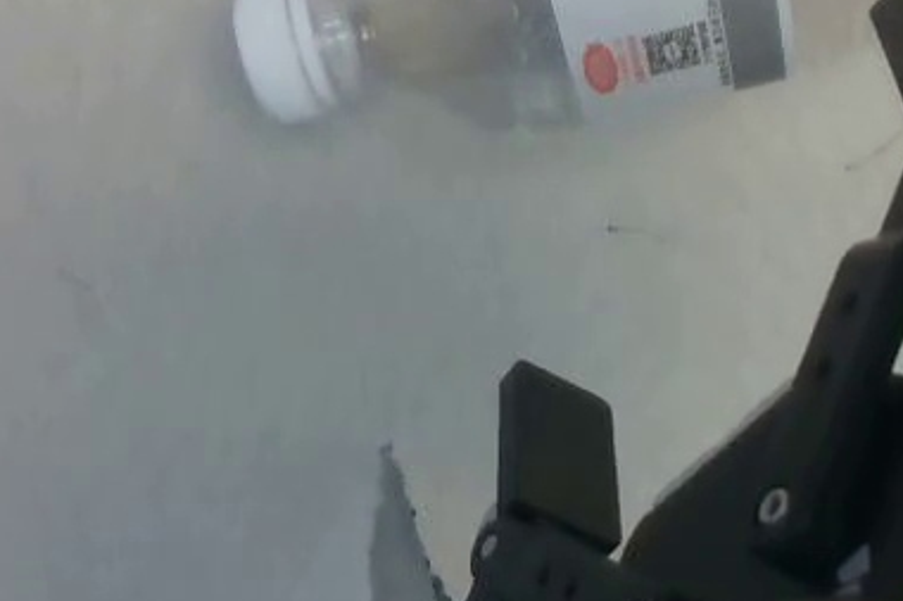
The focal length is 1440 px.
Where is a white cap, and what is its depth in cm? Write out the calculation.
Pixel: (295, 91)
Endpoints: (243, 61), (317, 42)
Size in pixels = √((317 − 243)² + (61 − 42)²) = 76 px
Actual size ≈ 1.7 cm
Distance from the camera = focal length × actual size ÷ size in pixels = 1440 × 1.7 ÷ 76 = 32.2 cm
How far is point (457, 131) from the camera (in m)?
0.390
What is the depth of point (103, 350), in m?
0.425
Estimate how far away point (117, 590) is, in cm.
48.5
